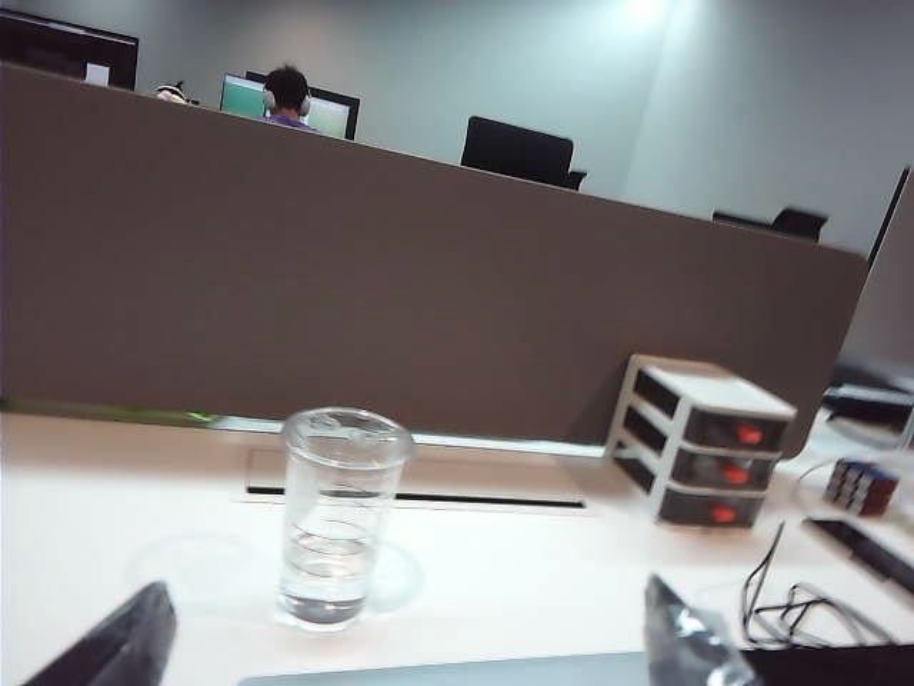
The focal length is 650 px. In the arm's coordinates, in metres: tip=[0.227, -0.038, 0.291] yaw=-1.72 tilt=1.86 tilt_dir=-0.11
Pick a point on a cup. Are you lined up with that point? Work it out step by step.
Cup: at (342, 518)
Going straight down, the gripper lands: below the image
Error right in the image ≈ -0.048 m
Error up in the image ≈ 0.324 m
Image right, in the arm's axes = (cos(yaw), sin(yaw)) = (cos(-1.72), sin(-1.72)) = (-0.149, -0.989)
Image up, in the arm's axes = (-sin(yaw), cos(yaw)) = (0.989, -0.149)
Move = error right × image right + error up × image up = -0.048 × (-0.149, -0.989) + 0.324 × (0.989, -0.149) = (0.328, -0.001) m
Goal = tip + move = (0.227, -0.038) + (0.328, -0.001) = (0.555, -0.039) m
Distance to move = √(0.328² + (-0.001)²) = 0.328 m
Lined up (within 0.02 m)? 0.328 ≥ 0.02, so no
